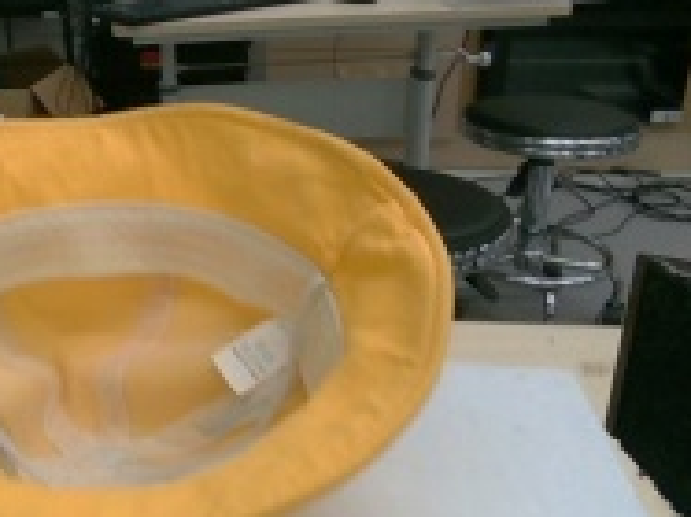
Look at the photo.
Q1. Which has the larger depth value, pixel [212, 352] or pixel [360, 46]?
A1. Pixel [360, 46].

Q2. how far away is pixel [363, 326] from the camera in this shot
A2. About 264 millimetres.

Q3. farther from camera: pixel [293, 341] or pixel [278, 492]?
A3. Pixel [293, 341].

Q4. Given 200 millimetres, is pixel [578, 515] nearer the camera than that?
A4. No.

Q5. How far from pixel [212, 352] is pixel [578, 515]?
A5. About 145 millimetres.

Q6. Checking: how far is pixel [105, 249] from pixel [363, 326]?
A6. About 120 millimetres.

